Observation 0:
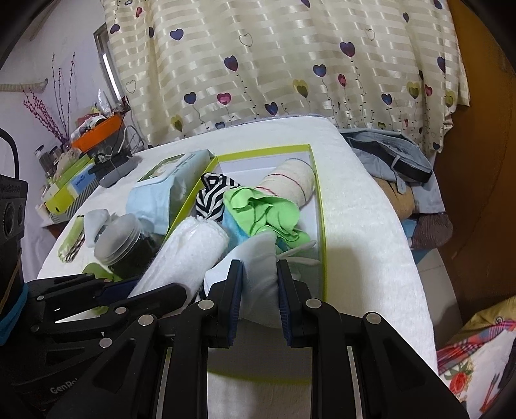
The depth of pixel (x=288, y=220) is 153 mm.
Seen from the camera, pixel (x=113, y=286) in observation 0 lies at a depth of 106 mm.
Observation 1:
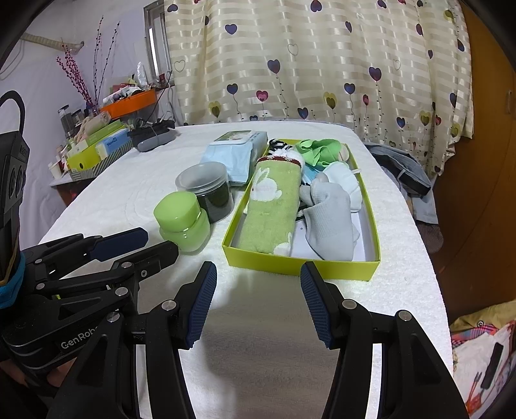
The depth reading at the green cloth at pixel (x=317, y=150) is 269 mm.
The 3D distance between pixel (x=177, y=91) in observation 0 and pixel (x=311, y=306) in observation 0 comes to 761 mm.
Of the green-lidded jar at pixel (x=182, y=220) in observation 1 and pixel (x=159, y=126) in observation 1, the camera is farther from pixel (x=159, y=126) in observation 1.
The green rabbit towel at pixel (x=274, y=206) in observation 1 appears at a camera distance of 193 mm.
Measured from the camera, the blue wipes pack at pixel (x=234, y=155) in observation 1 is 286 mm away.
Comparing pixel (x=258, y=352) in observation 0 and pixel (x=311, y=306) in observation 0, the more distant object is pixel (x=258, y=352) in observation 0.
